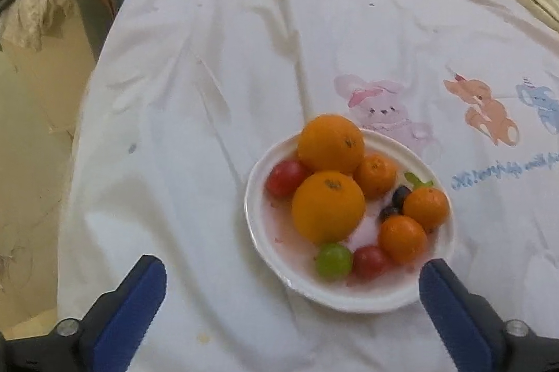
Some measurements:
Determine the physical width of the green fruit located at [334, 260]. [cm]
3.0cm
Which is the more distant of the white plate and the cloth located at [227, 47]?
The cloth
